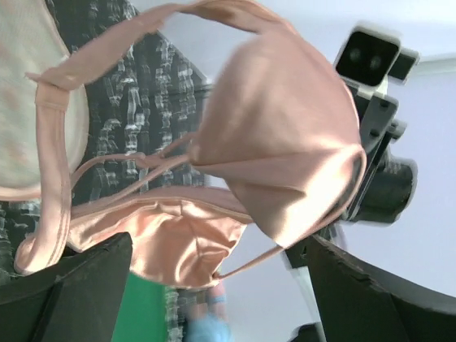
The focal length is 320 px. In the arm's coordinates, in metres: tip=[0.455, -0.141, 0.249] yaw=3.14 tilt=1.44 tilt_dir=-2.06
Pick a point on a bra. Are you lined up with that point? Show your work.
Bra: at (276, 135)
Going straight down, the gripper lands: left of the image
Error right in the image ≈ -0.004 m
Error up in the image ≈ 0.047 m
Image right, in the arm's axes = (cos(yaw), sin(yaw)) = (cos(3.14), sin(3.14)) = (-1.000, 0.002)
Image up, in the arm's axes = (-sin(yaw), cos(yaw)) = (-0.002, -1.000)
Move = error right × image right + error up × image up = -0.004 × (-1.000, 0.002) + 0.047 × (-0.002, -1.000) = (0.004, -0.047) m
Target = tip + move = (0.455, -0.141) + (0.004, -0.047) = (0.459, -0.188) m
Distance to move = √(0.004² + (-0.047)²) = 0.047 m
Lined up (within 0.02 m)? 0.047 ≥ 0.02, so no
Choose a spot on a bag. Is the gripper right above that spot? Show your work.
Bag: at (11, 40)
Going straight down, the gripper lands: left of the image
Error right in the image ≈ 0.060 m
Error up in the image ≈ 0.199 m
Image right, in the arm's axes = (cos(yaw), sin(yaw)) = (cos(3.14), sin(3.14)) = (-1.000, 0.002)
Image up, in the arm's axes = (-sin(yaw), cos(yaw)) = (-0.002, -1.000)
Move = error right × image right + error up × image up = 0.060 × (-1.000, 0.002) + 0.199 × (-0.002, -1.000) = (-0.060, -0.199) m
Target = tip + move = (0.455, -0.141) + (-0.060, -0.199) = (0.395, -0.340) m
Distance to move = √((-0.060)² + (-0.199)²) = 0.208 m
Lined up (within 0.02 m)? 0.208 ≥ 0.02, so no
